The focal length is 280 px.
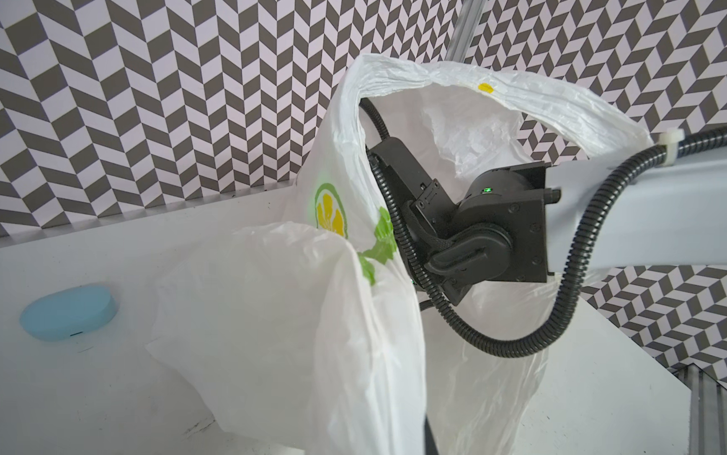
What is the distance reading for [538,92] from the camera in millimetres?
164

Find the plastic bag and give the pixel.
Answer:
(302, 323)

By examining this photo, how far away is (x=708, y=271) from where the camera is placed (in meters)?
0.412

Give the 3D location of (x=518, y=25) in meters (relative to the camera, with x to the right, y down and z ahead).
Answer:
(0.306, -0.371, 0.533)

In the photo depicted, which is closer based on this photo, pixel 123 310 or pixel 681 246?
pixel 681 246

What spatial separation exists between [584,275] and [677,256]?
1.99 inches

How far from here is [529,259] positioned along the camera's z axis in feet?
0.490

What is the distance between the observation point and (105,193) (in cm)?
40.1

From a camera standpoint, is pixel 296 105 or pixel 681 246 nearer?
pixel 681 246

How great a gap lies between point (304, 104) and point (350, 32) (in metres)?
0.130

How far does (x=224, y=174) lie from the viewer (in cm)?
48.2

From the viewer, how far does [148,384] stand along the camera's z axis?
0.274 metres

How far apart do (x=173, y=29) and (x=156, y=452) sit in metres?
0.398

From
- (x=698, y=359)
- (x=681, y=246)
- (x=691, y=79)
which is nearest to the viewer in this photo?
(x=681, y=246)

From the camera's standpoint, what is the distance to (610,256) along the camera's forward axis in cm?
13.8

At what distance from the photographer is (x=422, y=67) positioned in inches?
6.33

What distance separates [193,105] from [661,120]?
70.9cm

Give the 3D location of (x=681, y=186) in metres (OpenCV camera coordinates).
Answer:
(0.147, -0.018, 0.116)
